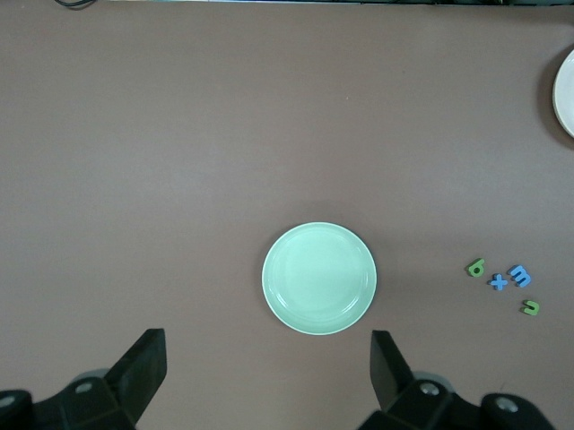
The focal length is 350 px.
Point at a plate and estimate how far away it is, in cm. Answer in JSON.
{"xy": [319, 272], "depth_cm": 62.6}
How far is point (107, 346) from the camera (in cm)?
64.0
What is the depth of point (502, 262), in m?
0.629
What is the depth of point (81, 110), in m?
0.623
